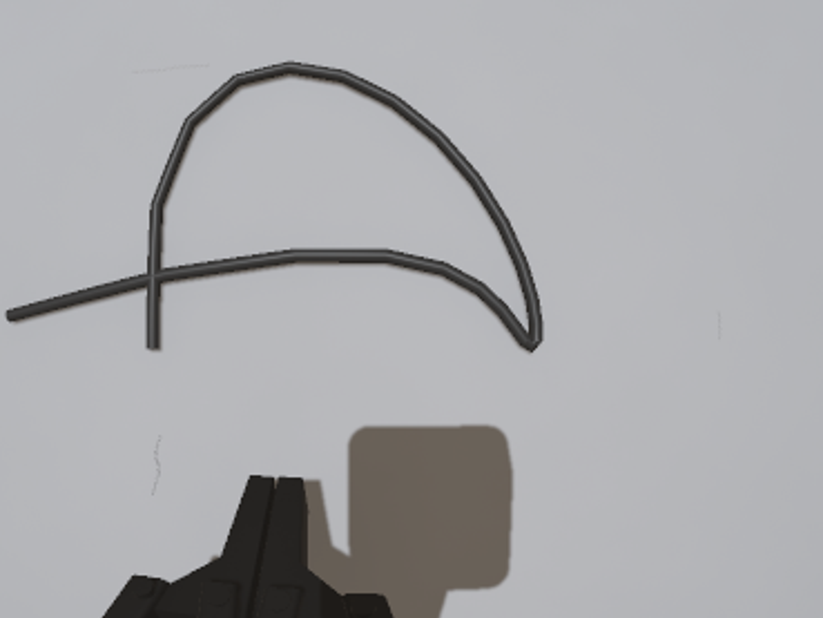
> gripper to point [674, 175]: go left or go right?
right
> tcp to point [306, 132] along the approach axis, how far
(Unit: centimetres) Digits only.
7.0
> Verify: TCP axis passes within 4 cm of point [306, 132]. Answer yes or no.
No.
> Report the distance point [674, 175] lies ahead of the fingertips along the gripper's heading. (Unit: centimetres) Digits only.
6.8
